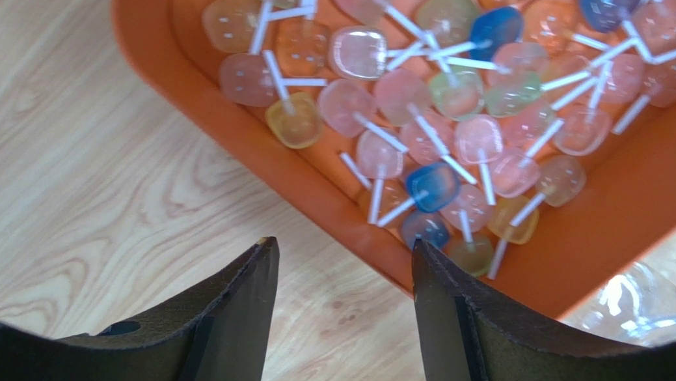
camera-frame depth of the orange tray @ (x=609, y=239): 6.5 inches
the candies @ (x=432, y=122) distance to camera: 7.2 inches
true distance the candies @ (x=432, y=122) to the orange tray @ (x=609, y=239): 3.3 inches
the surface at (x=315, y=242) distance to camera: 8.0 inches
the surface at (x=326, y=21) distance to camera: 6.4 inches
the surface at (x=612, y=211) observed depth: 6.7 inches
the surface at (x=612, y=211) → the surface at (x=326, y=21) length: 5.5 inches
